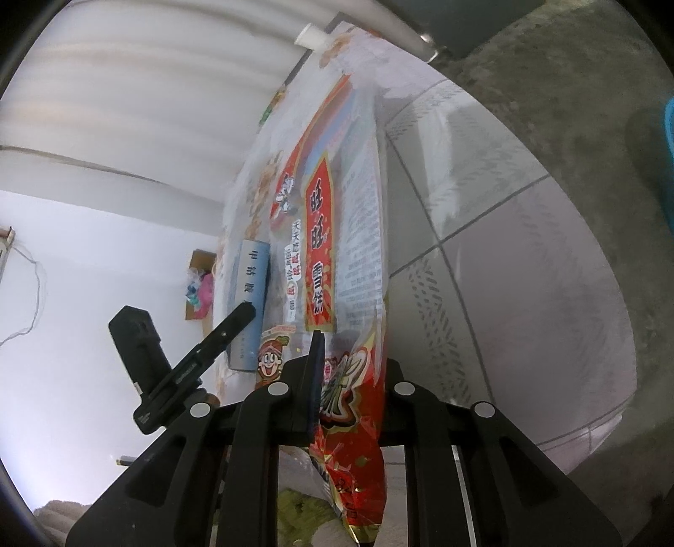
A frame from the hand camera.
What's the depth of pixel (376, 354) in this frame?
roughly 9.2 centimeters
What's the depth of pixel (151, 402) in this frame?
roughly 14.9 centimeters
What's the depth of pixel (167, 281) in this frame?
roughly 123.6 centimeters
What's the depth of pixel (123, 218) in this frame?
roughly 92.0 centimeters
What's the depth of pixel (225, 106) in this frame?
roughly 73.2 centimeters
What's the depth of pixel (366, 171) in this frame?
roughly 12.4 centimeters
